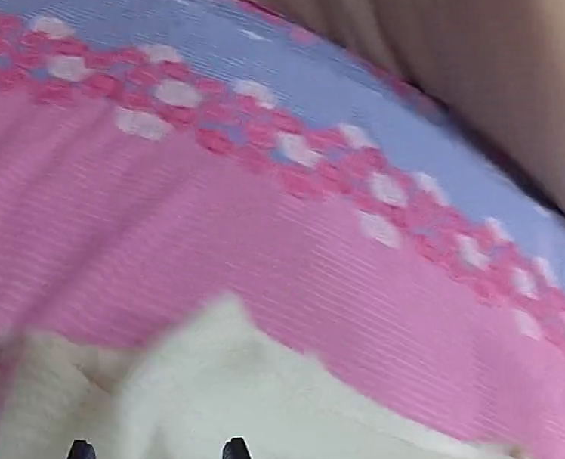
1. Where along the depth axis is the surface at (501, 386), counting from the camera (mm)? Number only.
368
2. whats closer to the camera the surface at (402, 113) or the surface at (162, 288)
surface at (162, 288)
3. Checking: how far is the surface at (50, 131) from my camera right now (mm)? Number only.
299
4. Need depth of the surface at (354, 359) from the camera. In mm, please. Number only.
301
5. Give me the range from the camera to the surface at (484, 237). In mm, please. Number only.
504
